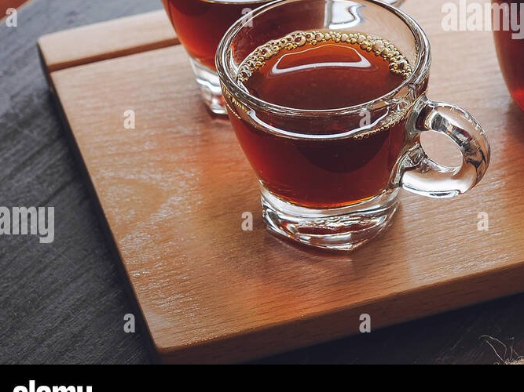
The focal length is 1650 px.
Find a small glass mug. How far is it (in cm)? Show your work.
Location: (351, 140)
Edge pixels: (251, 16), (426, 196)
Size in the image = √((426 - 251)² + (196 - 16)²) = 251 px
Real size ≈ 7.2 cm
Depth = focal length · real size / size in the image = 1650 · 7.2 / 251 = 47.3 cm
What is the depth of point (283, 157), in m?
0.465
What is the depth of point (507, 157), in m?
0.518
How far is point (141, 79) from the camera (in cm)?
55.4
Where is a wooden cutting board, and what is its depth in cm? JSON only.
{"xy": [480, 229], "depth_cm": 49.5}
